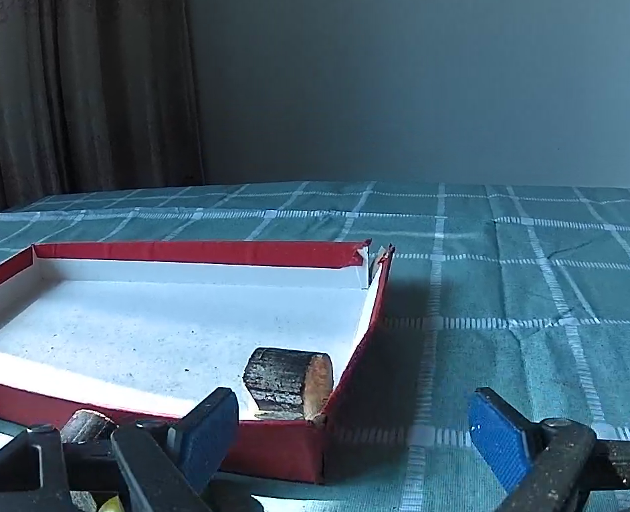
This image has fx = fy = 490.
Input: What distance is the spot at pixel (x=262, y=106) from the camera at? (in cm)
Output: 130.6
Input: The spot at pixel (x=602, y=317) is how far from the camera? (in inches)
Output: 11.3
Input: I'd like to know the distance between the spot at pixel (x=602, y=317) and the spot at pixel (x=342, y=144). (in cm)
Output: 101.9
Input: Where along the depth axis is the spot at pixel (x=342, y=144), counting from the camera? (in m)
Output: 1.245
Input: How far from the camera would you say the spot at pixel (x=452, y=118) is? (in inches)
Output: 43.1
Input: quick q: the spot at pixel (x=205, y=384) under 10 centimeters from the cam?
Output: No
